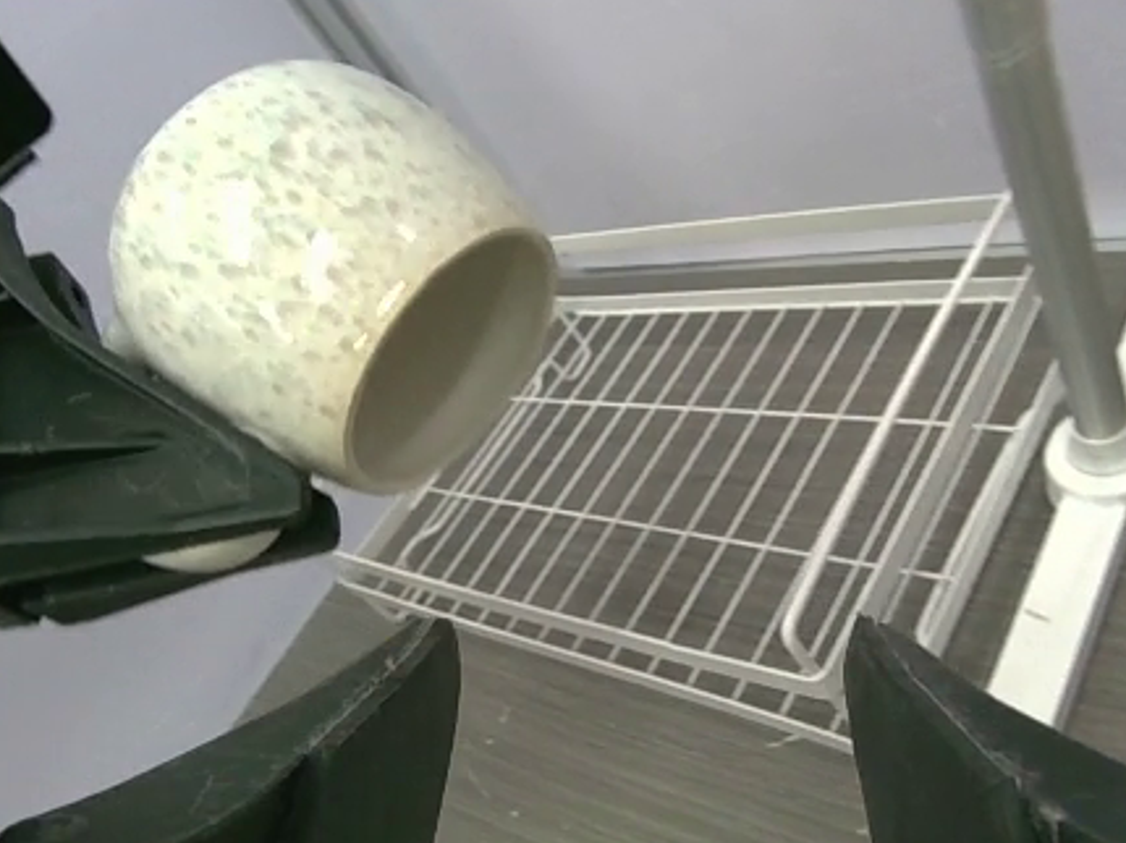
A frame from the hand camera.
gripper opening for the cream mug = 102 mm
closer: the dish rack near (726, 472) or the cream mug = the cream mug
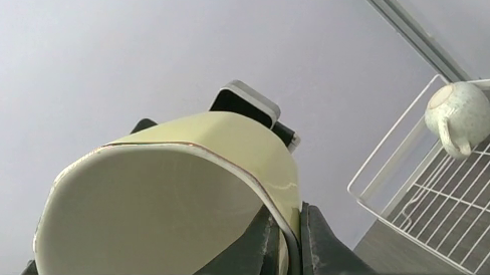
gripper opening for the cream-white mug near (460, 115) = 107 mm
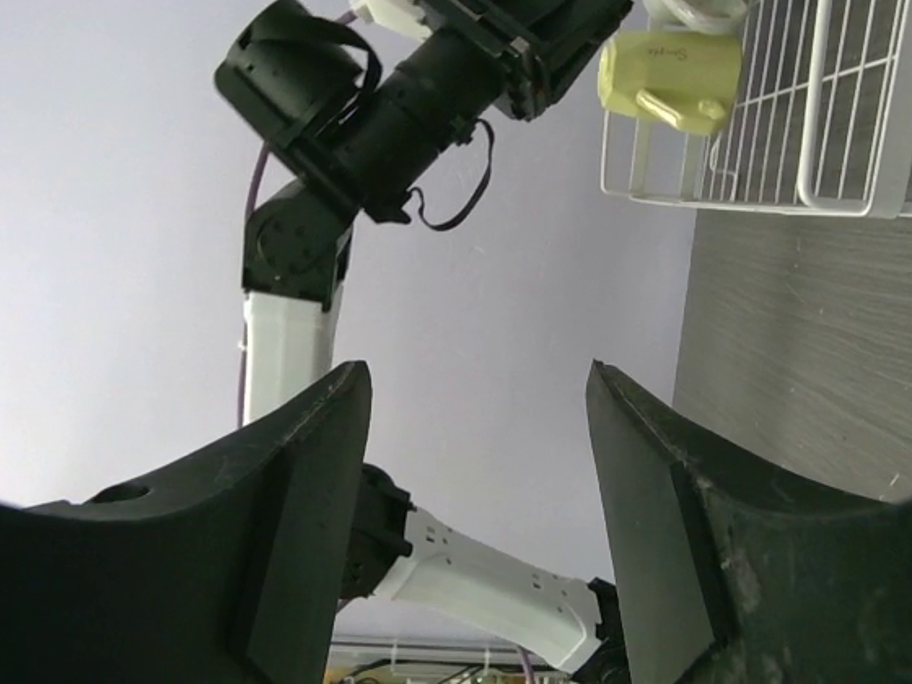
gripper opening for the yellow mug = 81 mm
